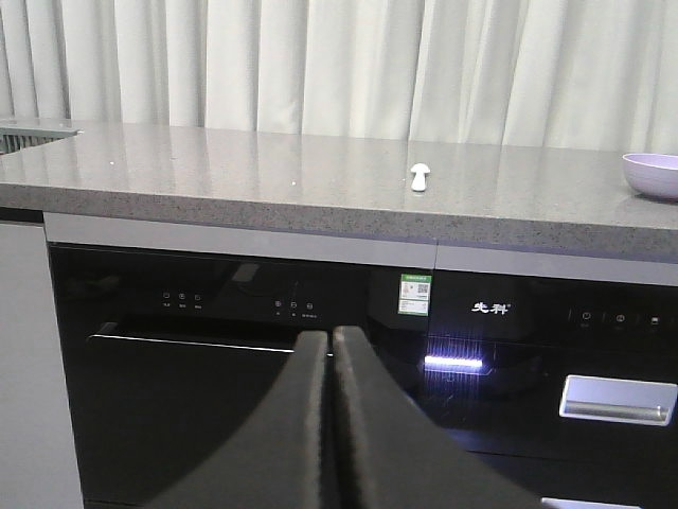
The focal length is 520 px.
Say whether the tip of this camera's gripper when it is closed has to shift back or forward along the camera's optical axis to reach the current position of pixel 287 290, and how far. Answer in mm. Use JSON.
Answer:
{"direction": "forward", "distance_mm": 680}

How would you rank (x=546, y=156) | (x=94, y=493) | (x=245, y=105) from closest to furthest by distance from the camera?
1. (x=94, y=493)
2. (x=546, y=156)
3. (x=245, y=105)

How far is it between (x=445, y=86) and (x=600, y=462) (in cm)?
85.5

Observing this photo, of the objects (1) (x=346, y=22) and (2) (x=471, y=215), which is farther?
(1) (x=346, y=22)

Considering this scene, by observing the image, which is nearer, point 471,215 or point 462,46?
point 471,215

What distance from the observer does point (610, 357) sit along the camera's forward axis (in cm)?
78.3

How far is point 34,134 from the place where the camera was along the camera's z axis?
1268 mm

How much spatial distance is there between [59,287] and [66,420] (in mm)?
249

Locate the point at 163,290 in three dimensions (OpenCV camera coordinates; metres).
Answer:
(-0.247, 0.088, 0.818)

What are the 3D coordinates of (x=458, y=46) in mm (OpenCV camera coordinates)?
(318, -444, 1263)

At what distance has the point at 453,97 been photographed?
4.255 ft

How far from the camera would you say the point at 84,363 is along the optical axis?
0.870 meters

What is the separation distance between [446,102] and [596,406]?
2.523 ft

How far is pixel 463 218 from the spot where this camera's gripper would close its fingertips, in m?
0.633

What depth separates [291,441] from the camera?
0.075 metres

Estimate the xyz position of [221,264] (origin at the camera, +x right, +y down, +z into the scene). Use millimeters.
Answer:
(-154, 48, 796)

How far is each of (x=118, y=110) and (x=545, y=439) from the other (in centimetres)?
127.0

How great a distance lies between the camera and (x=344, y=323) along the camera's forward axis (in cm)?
81.0

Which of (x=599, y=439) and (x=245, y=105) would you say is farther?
(x=245, y=105)

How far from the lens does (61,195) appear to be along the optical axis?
2.567 feet

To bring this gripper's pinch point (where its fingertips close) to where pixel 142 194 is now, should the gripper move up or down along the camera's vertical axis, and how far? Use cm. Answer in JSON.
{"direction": "up", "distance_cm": 8.5}

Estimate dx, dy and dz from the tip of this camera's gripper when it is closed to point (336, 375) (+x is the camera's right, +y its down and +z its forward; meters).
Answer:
(0.002, -0.002, -0.016)

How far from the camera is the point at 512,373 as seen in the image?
80.9 cm

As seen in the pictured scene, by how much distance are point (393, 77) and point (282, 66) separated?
27.4cm

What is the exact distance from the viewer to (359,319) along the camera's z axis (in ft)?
2.643

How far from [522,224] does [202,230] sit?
1.480 feet

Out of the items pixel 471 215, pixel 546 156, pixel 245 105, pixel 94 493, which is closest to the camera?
pixel 471 215
